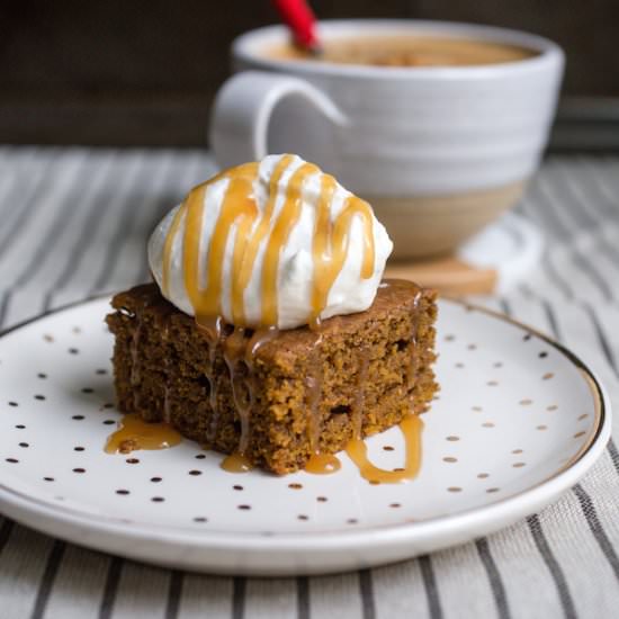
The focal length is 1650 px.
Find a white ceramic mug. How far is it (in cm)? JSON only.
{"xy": [398, 125], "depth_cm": 53.5}
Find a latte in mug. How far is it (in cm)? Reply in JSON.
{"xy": [406, 51], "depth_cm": 59.2}
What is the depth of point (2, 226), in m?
0.628
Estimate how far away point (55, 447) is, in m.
0.411
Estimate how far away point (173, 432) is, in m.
0.426
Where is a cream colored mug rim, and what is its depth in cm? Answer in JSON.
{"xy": [398, 26], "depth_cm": 61.1}
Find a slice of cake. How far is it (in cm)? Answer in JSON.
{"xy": [274, 322], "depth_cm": 40.7}
